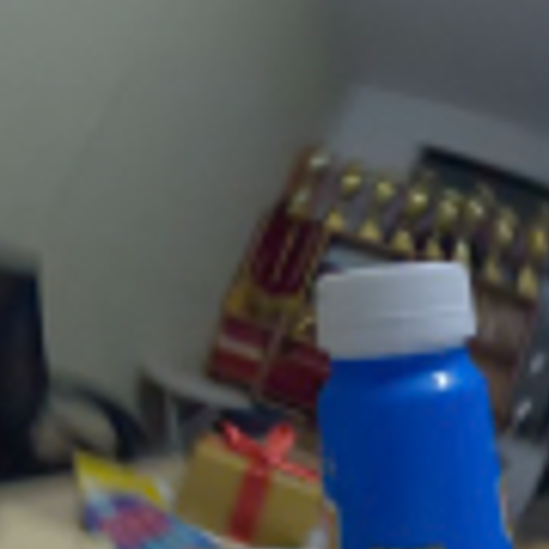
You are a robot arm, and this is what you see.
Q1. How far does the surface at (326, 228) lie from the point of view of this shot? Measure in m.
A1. 3.414 metres

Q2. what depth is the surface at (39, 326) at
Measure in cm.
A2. 161.8 centimetres

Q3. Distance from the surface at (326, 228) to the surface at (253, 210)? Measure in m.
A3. 0.496 metres

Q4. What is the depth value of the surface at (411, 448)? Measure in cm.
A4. 8.5 centimetres

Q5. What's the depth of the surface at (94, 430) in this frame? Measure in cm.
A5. 245.6 centimetres

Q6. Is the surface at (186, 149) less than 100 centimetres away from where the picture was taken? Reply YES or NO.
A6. NO

